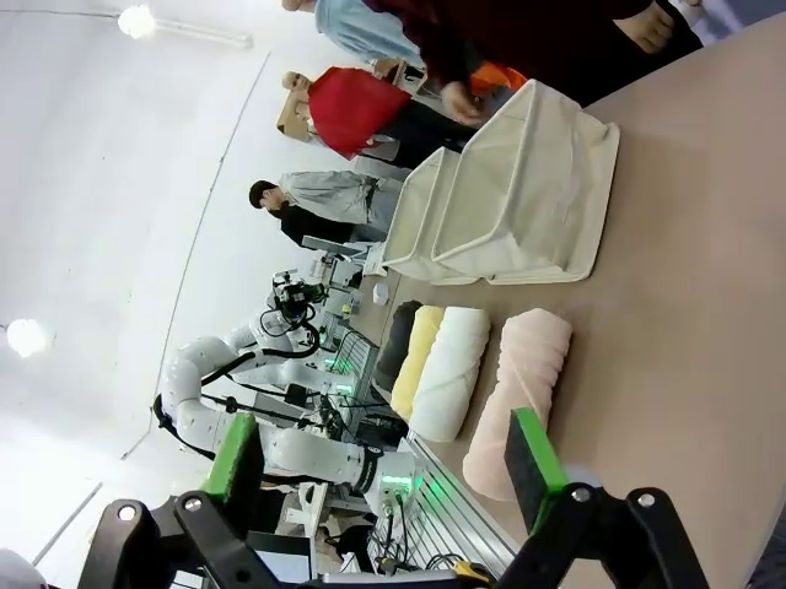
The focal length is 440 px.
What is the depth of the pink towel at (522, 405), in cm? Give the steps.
Real span ≈ 7.3 cm
Edge pixels: (488, 396), (549, 413)
Span in pixels = √((549 - 488)² + (413 - 396)²) = 63 px
Distance from the camera = focal length × real span / span in pixels = 440 × 7.3 / 63 = 51.0 cm
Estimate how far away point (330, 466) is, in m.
1.068
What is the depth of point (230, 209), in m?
4.728
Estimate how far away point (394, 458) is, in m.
1.163
